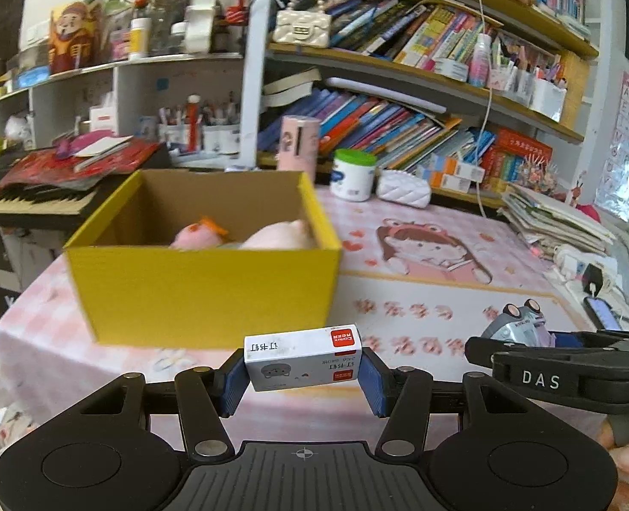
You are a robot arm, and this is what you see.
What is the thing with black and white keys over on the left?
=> It looks like a piano-style keyboard.
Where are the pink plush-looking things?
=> They are inside the yellow box on the table.
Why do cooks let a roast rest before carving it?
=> So it keeps its juices
Report the depth value at the point at <551, 137>. Answer in centimetres. Answer in JSON.
=> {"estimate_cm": 80.7}
Work out how far the yellow cardboard box seen at <202, 286> is from the camera's viewpoint. Answer in centimetres. Answer in JSON.
=> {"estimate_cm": 24.8}
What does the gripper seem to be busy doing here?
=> Moving a small carton
Tell me which of the point at <480, 318> and the point at <214, 40> sits nearer to the lens. Answer in JSON.
=> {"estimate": "point at <480, 318>"}
